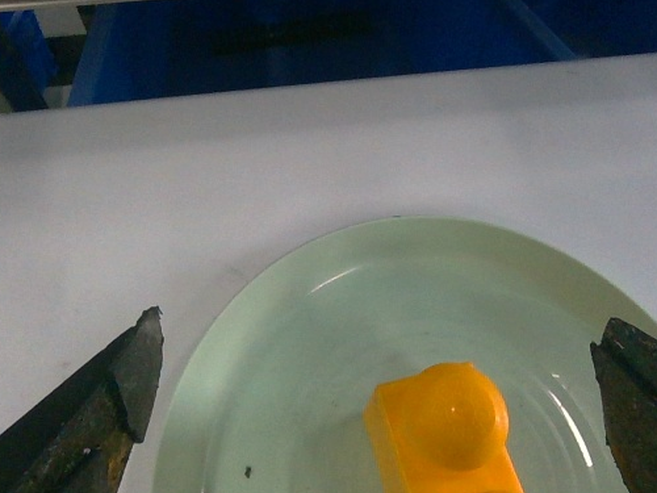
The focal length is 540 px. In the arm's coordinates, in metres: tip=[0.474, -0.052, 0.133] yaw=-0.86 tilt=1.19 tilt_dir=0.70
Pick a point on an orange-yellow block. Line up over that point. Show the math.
Orange-yellow block: at (438, 422)
Going straight down, the gripper lands at: (355, 468)
Gap right in the picture ~ 0.019 m
Gap up in the picture ~ -0.001 m
Picture right, in the arm's axes = (cos(yaw), sin(yaw)) = (cos(-0.86), sin(-0.86)) = (0.652, -0.758)
Picture up, in the arm's axes = (-sin(yaw), cos(yaw)) = (0.758, 0.652)
Move = gap right * picture right + gap up * picture up = 0.019 * (0.652, -0.758) + (-0.001) * (0.758, 0.652) = (0.012, -0.015) m
New position = tip + move = (0.474, -0.052) + (0.012, -0.015) = (0.486, -0.067) m
Distance to move = sqrt(0.012**2 + (-0.015)**2) = 0.019 m
Already lined up (within 0.02 m)? 0.019 < 0.02, so yes
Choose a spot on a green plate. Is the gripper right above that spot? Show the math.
Green plate: at (383, 300)
Going straight down, the gripper lands at: (355, 468)
Gap right in the picture ~ 0.014 m
Gap up in the picture ~ 0.061 m
Picture right, in the arm's axes = (cos(yaw), sin(yaw)) = (cos(-0.86), sin(-0.86)) = (0.652, -0.758)
Picture up, in the arm's axes = (-sin(yaw), cos(yaw)) = (0.758, 0.652)
Move = gap right * picture right + gap up * picture up = 0.014 * (0.652, -0.758) + 0.061 * (0.758, 0.652) = (0.055, 0.029) m
New position = tip + move = (0.474, -0.052) + (0.055, 0.029) = (0.529, -0.023) m
Distance to move = sqrt(0.055**2 + 0.029**2) = 0.062 m
Lined up (within 0.02 m)? 0.062 >= 0.02, so no
